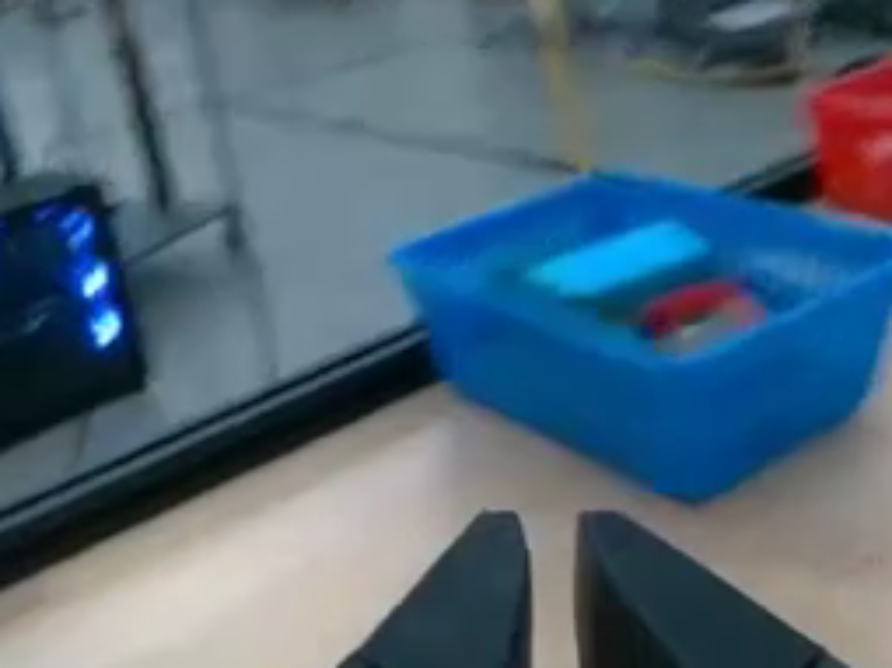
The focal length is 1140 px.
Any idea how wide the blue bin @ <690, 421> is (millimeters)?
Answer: My estimate is 159 mm.
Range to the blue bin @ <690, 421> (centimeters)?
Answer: It's about 32.1 cm away.
